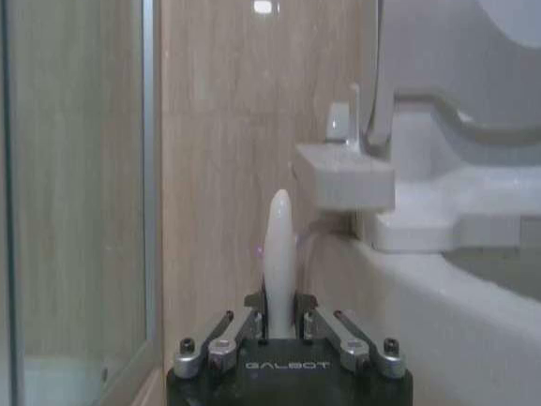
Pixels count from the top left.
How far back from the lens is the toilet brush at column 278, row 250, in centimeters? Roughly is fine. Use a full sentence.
The camera is separated from the toilet brush at column 278, row 250 by 19 cm.
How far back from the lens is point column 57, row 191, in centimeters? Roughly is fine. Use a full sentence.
The camera is separated from point column 57, row 191 by 41 cm.
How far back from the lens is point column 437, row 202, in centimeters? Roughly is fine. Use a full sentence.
The camera is separated from point column 437, row 202 by 37 cm.
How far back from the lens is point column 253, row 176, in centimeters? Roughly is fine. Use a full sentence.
The camera is separated from point column 253, row 176 by 67 cm.
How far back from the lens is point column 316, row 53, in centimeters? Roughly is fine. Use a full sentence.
The camera is separated from point column 316, row 53 by 69 cm.
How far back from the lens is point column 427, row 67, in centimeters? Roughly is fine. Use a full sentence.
The camera is separated from point column 427, row 67 by 37 cm.
